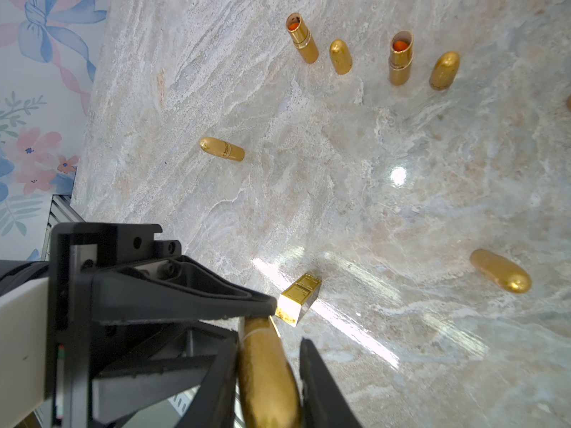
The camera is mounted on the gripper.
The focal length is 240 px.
Prompt: From the camera's viewpoint, is the spot at column 547, row 373 closer in than the spot at column 197, row 253?
Response: Yes.

Prompt: depth from camera for the spot at column 11, row 399
I need it in metres.
Response: Roughly 0.085 metres from the viewpoint.

Prompt: Does the camera see the spot at column 229, row 177 at a greater distance than the spot at column 137, row 196?
Response: No.

Prompt: From the camera, how far is the spot at column 424, row 337 in metres?
Response: It's 0.251 metres away.

Prompt: Estimate the real-world distance between the spot at column 197, row 253 and the spot at column 229, row 177. I need it in metres.
Response: Straight line: 0.123 metres.

Prompt: Is the spot at column 319, row 102 less than 0.1 metres from the camera?
Response: No.

